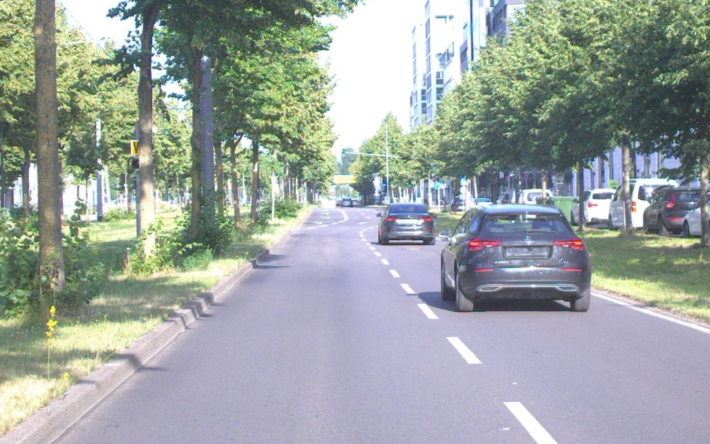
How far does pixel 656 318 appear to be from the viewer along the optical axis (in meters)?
21.1

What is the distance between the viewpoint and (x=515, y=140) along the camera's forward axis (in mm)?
69836

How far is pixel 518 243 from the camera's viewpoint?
2121cm

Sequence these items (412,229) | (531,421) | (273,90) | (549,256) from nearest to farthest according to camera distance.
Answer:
(531,421)
(549,256)
(273,90)
(412,229)

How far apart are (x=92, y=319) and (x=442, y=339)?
384 centimetres

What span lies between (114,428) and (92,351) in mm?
3540

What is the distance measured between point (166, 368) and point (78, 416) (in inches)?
163

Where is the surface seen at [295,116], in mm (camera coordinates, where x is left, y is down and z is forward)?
(2132, -3757, 59847)

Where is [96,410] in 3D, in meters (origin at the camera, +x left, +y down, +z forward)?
(1.80, 1.30, 11.60)

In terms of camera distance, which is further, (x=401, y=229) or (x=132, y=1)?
(x=401, y=229)

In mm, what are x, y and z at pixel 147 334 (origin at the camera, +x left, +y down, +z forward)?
(2031, 1097, 16336)

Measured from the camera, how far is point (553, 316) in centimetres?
2136

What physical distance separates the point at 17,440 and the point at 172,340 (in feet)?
24.2

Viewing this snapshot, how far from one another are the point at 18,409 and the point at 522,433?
3.26 meters

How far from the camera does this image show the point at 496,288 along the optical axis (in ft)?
69.6

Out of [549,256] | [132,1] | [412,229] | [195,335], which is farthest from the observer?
[412,229]

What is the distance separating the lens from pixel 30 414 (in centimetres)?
1033

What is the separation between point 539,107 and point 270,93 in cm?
1242

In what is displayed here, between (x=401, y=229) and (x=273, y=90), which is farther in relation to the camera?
(x=401, y=229)

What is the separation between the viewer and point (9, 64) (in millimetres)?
66541

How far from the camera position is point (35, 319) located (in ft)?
60.7

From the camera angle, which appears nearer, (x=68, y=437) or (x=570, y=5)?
(x=68, y=437)

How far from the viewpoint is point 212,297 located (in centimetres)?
2296
